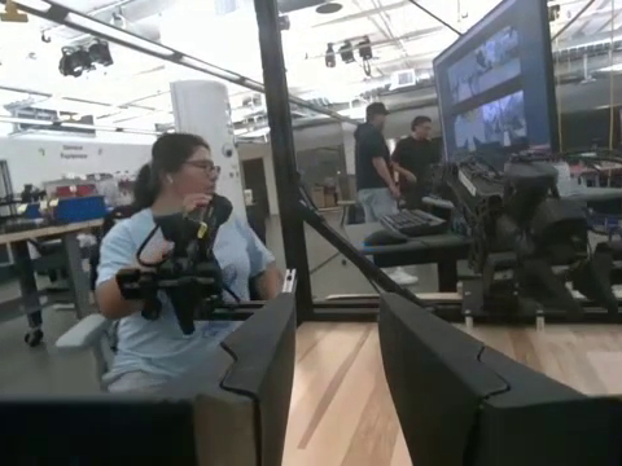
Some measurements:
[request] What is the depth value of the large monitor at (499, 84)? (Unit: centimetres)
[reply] Maybe 116.8 cm.
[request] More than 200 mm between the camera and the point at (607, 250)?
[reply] yes
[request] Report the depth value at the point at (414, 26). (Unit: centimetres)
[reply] Estimated at 509.7 cm.
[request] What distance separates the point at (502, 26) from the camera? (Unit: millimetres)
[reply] Approximately 1123 mm.
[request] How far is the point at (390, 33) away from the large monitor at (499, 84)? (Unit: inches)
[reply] My estimate is 178.3 in.
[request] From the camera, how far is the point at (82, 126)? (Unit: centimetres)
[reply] 498.4 cm, roughly.
